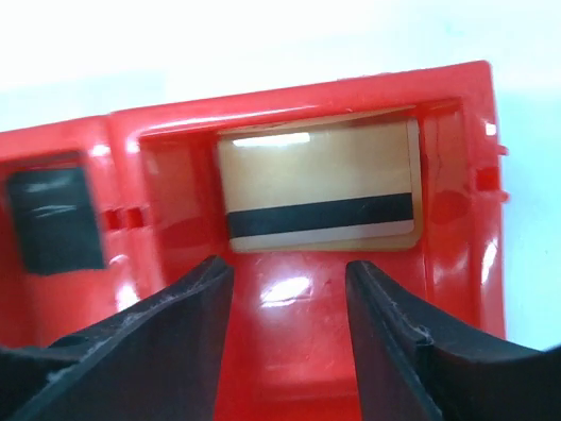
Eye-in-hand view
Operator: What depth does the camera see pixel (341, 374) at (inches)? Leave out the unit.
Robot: 8.6
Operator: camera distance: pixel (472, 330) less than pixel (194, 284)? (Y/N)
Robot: Y.
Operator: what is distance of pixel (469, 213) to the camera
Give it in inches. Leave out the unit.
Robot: 5.1
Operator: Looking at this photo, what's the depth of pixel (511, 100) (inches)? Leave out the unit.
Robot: 7.3
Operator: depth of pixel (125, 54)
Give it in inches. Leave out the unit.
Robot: 8.1
